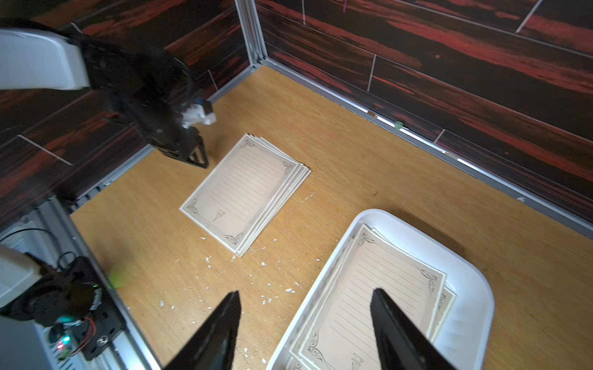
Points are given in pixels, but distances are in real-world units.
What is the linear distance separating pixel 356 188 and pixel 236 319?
45.3 centimetres

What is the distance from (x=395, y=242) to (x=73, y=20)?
78.9 cm

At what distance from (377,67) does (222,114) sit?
46.4 cm

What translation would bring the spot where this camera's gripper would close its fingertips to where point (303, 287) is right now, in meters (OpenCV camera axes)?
(0.006, 0.146, 0.323)

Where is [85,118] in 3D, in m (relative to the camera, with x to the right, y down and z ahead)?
(-0.536, -0.152, 0.515)

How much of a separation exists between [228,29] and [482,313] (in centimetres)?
90.9

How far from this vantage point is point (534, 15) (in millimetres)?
303

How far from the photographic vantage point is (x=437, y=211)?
1.548 ft

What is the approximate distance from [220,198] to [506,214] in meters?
0.660

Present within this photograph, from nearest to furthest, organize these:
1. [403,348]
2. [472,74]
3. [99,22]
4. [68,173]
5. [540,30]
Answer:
[403,348] → [540,30] → [472,74] → [99,22] → [68,173]

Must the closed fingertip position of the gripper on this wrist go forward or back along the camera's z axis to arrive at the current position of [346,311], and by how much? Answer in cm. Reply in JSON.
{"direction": "forward", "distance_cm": 29.6}

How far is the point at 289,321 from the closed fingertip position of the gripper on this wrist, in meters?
0.356

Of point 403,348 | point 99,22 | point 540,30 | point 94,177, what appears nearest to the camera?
point 403,348

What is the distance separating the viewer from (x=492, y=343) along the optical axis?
359 millimetres

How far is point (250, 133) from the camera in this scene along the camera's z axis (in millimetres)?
610

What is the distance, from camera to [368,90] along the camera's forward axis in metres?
0.583

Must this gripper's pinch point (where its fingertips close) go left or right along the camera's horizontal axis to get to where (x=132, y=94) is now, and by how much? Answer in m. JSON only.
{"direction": "left", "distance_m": 0.259}

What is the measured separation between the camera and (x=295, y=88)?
68.8 centimetres

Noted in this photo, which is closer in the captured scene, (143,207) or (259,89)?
(143,207)

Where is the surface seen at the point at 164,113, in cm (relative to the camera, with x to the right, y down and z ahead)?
(-24.1, -11.5, 36.8)

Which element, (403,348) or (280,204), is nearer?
(403,348)

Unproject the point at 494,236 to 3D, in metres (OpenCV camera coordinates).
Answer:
(0.411, 0.106, 0.439)

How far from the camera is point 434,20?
0.384 meters

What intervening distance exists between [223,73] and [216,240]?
0.562m

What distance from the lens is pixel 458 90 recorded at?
437mm

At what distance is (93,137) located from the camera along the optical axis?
1.802 ft

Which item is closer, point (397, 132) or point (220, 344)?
point (220, 344)
